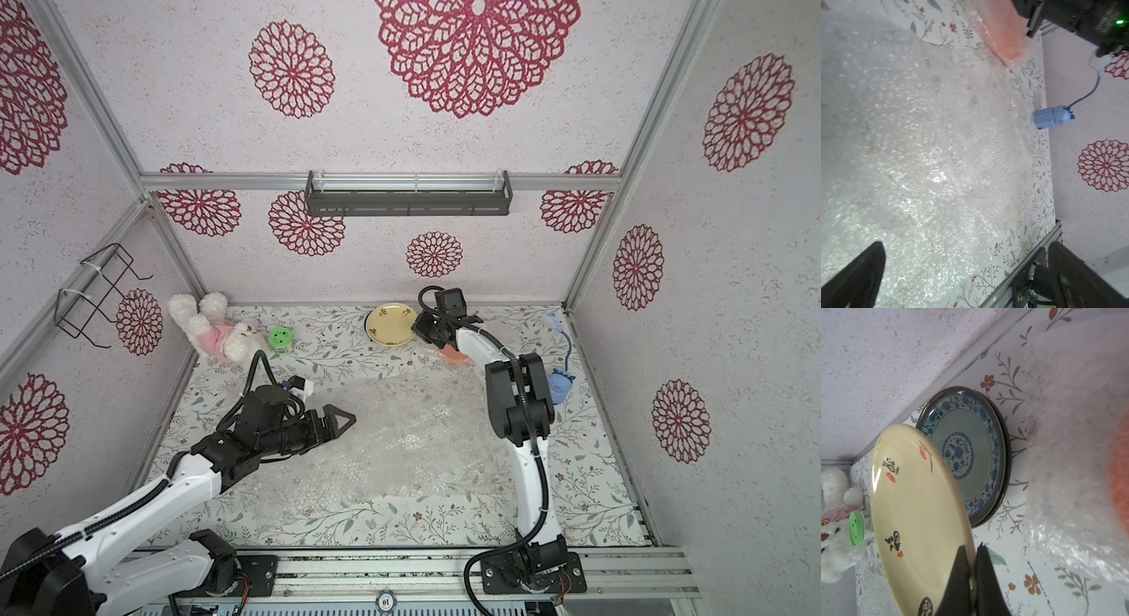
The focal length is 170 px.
Query: vertical offset of the plain orange plate located at (1004, 40) from the tool axis in the gripper's own frame in centimeters? No need to be exact. Write numbers in words.
Result: up: twelve centimetres
Query: What's the left-right separation from the fingertips to the plain orange plate located at (1004, 40) in centimeters? No need to be exact. Write numbers in words.
Result: right: seven centimetres
Query: How much approach distance remains between the fingertips and the plain orange plate located at (1004, 40) in centimeters? No need to be exact. Write numbers in words.
Result: thirty-eight centimetres
